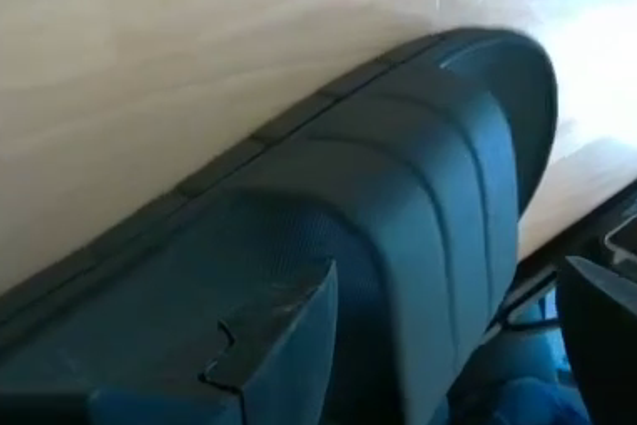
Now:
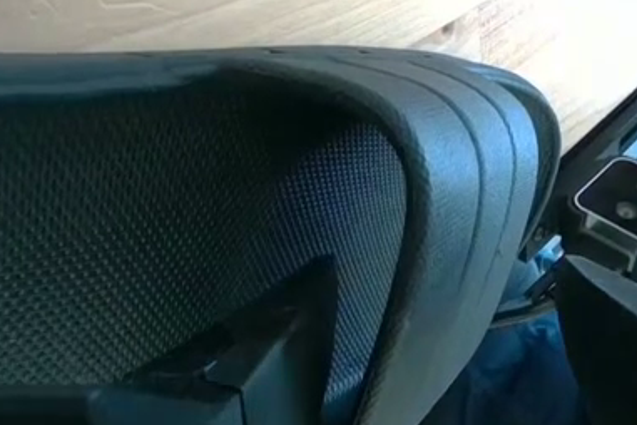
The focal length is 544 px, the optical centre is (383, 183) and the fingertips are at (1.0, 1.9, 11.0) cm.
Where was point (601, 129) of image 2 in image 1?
[624, 196]
